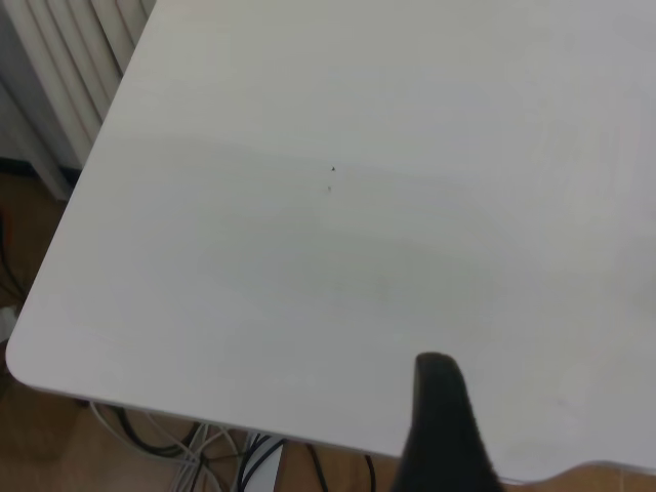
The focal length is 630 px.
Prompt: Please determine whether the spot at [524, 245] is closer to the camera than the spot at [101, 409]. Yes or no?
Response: Yes

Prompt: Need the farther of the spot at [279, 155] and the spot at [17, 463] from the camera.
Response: The spot at [17, 463] is the more distant one.

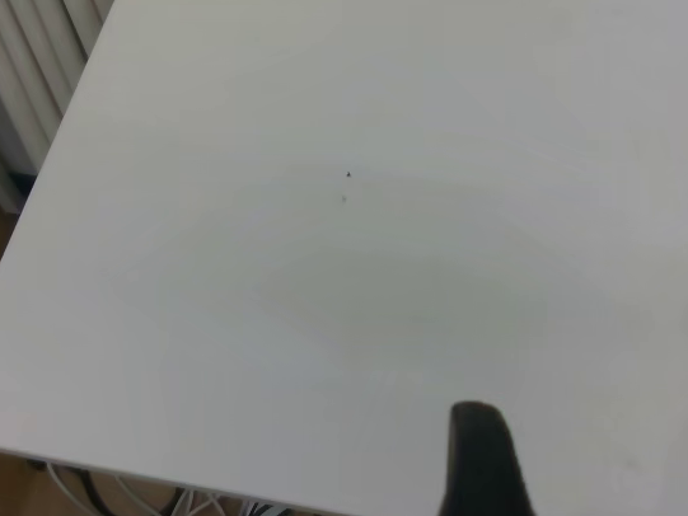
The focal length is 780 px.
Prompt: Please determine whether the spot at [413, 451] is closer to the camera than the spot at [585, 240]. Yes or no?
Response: Yes

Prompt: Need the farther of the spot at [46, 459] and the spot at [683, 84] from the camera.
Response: The spot at [683, 84] is the more distant one.

